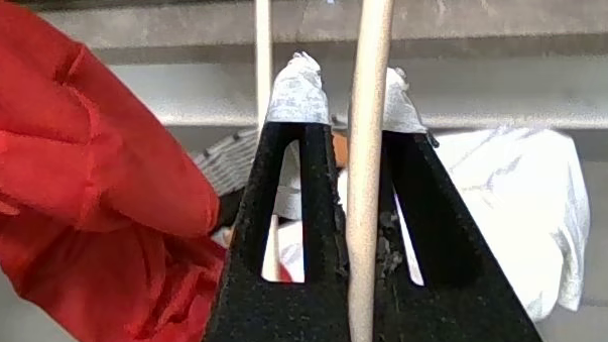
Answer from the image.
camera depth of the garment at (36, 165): 34.6cm
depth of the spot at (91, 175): 36.6cm
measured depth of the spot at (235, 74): 108.6cm
